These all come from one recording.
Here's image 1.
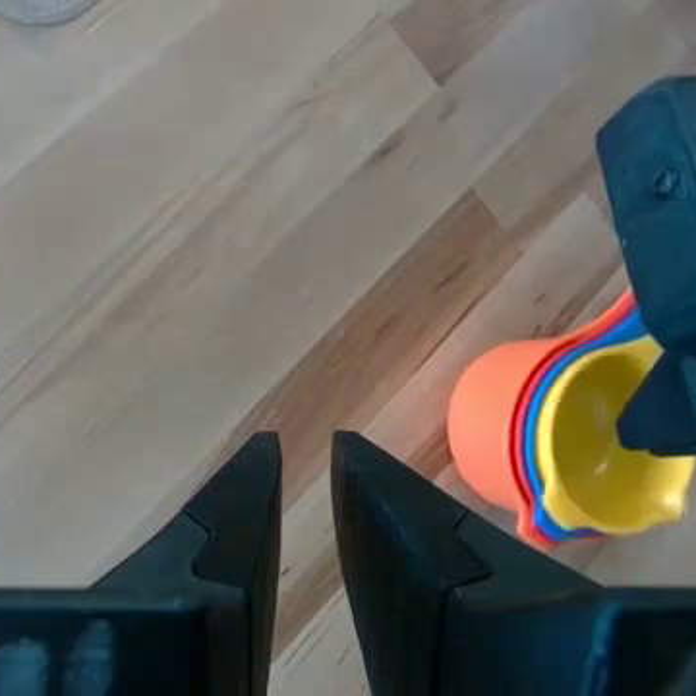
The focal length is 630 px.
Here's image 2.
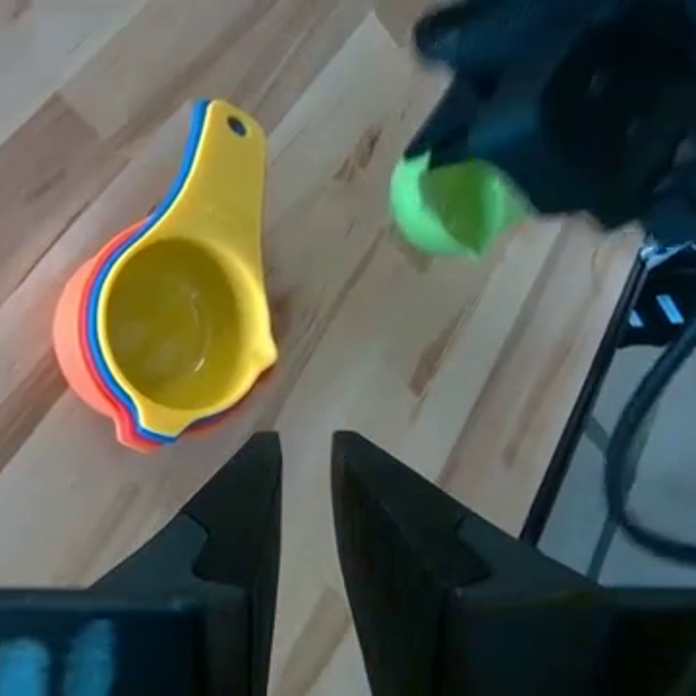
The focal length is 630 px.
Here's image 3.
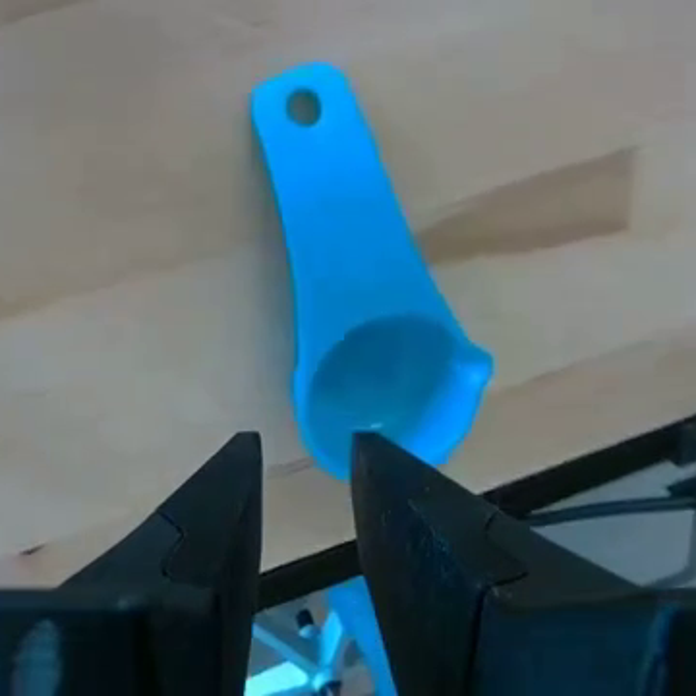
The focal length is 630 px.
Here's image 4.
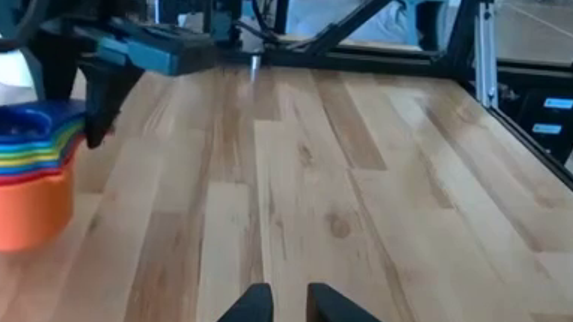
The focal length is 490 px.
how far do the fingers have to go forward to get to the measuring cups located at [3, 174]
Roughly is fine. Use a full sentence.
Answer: In the pointing direction, the distance still to close between the jaws and the measuring cups located at [3, 174] is 174 mm.
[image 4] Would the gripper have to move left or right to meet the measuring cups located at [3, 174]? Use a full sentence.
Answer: In the photo, the measuring cups located at [3, 174] is found to the left of the gripper.
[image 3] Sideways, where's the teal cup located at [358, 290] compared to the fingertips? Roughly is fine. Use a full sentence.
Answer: The arm's lateral step to align the jaws with the teal cup located at [358, 290] is 20 mm right.
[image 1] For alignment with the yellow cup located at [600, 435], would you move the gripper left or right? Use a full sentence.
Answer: The side of the gripper that the yellow cup located at [600, 435] is on is the right.
